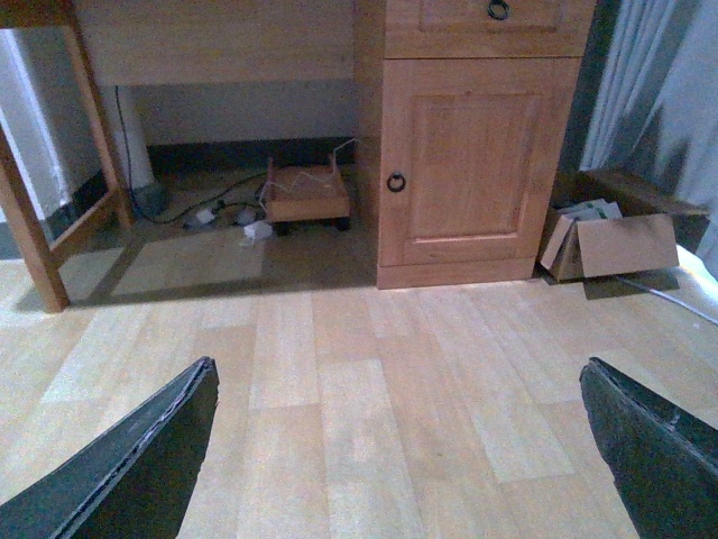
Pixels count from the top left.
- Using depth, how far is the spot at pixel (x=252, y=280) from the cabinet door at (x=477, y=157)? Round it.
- about 0.63 meters
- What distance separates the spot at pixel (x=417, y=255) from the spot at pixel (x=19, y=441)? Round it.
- about 0.85 meters
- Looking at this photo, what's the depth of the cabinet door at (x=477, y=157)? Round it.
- about 0.97 meters
